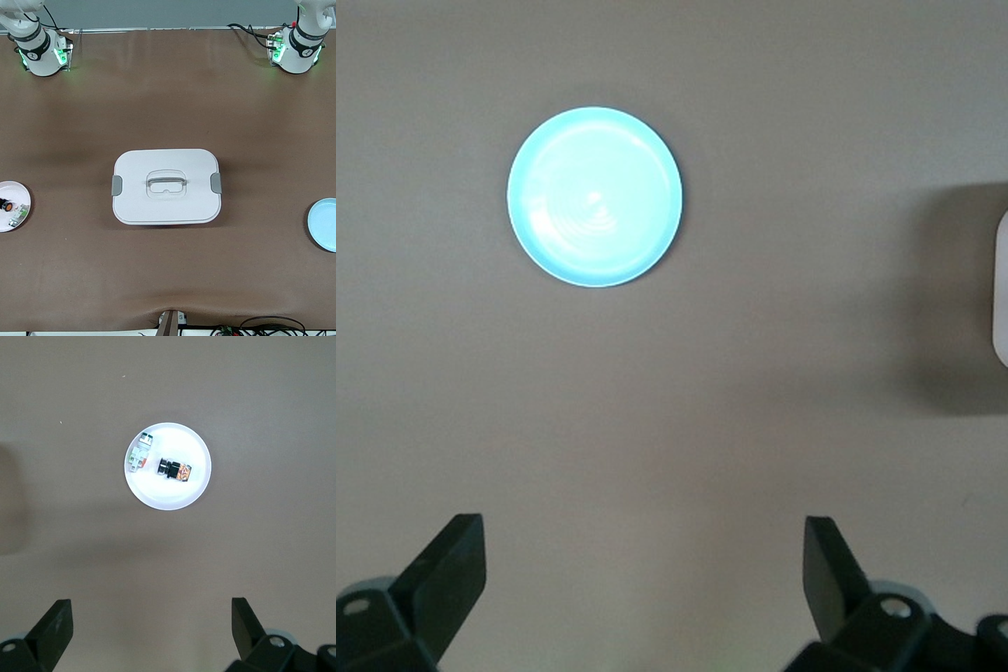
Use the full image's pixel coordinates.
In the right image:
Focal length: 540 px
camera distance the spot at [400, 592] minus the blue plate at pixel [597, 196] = -47.0 cm
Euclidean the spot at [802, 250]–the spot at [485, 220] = 35.0 cm
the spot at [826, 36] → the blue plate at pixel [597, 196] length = 29.1 cm
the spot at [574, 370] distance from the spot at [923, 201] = 42.6 cm
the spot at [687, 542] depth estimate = 64.6 cm
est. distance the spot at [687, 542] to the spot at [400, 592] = 57.0 cm
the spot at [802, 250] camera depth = 59.3 cm
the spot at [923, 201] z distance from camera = 58.1 cm
